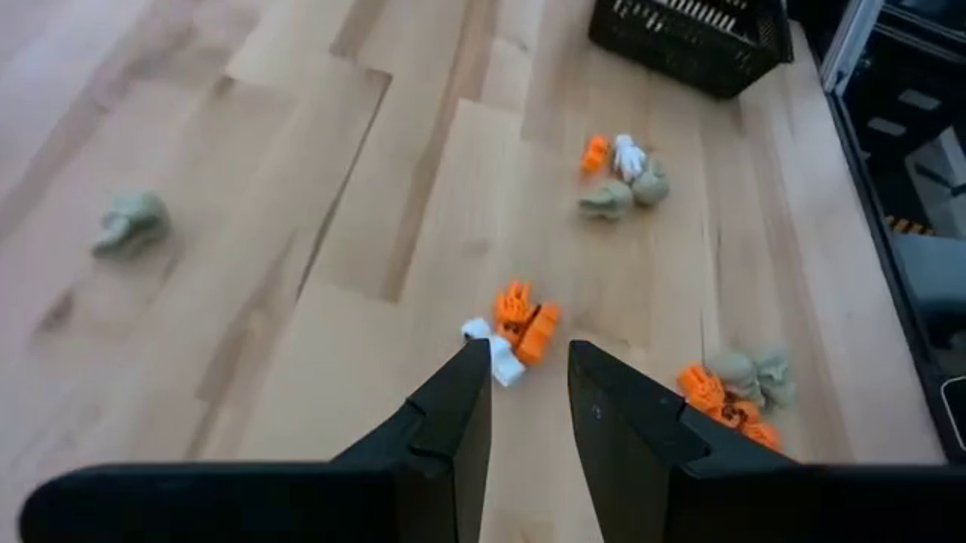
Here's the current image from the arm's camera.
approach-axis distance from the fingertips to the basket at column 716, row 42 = 29.3 cm
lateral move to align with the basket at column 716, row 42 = right by 15.5 cm
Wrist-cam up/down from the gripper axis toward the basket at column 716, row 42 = up
